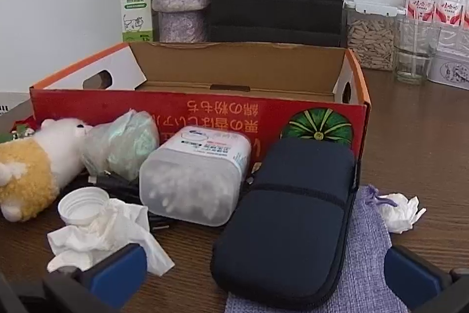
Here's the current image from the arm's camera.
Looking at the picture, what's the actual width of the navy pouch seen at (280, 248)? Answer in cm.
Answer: 6.8 centimetres.
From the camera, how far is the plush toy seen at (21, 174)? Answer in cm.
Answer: 21.9 centimetres.
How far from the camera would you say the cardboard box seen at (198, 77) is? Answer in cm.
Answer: 51.6 centimetres.
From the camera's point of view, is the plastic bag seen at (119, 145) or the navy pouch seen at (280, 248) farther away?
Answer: The plastic bag.
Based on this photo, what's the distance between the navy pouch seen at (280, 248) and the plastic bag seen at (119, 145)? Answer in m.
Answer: 0.148 metres.
